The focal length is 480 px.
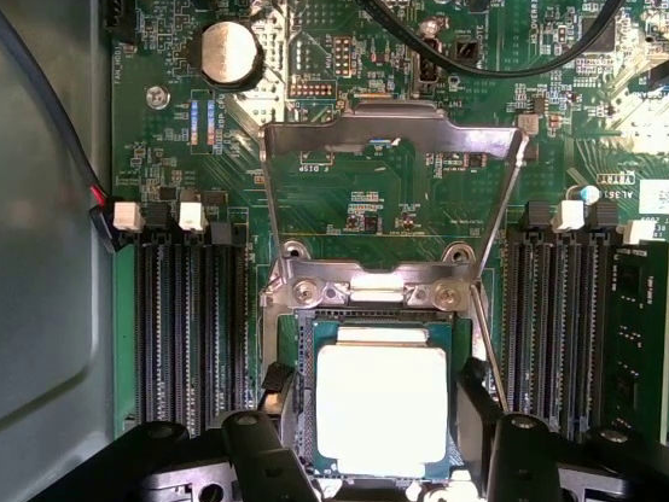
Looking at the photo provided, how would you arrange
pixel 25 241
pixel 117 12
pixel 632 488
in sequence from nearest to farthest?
pixel 632 488, pixel 25 241, pixel 117 12

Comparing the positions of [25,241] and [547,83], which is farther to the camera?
[547,83]

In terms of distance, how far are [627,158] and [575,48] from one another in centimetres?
4.2

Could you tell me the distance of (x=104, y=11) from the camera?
0.15m

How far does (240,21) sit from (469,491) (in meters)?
0.18

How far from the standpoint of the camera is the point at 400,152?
0.519 feet

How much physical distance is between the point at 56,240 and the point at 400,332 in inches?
4.22

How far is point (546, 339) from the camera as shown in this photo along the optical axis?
15.8cm

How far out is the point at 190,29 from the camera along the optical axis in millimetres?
158

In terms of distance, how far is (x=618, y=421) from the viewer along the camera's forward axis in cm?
14.8

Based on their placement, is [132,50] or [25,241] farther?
[132,50]

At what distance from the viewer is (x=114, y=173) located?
161 millimetres

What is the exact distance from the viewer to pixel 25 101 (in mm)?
121

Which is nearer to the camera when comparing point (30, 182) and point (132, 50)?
point (30, 182)

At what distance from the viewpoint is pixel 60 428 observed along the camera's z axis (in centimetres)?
14.0

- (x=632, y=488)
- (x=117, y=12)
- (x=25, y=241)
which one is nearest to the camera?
(x=632, y=488)

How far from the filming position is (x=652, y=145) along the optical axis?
15.6cm

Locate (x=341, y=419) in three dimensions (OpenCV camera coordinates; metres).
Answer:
(0.002, 0.054, 0.154)

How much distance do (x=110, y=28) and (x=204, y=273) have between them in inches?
3.30

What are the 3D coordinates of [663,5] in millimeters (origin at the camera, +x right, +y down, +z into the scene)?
(108, -81, 153)

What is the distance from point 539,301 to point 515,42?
86 millimetres

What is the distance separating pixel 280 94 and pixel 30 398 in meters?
0.12

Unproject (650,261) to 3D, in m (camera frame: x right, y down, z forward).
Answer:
(0.090, 0.003, 0.134)
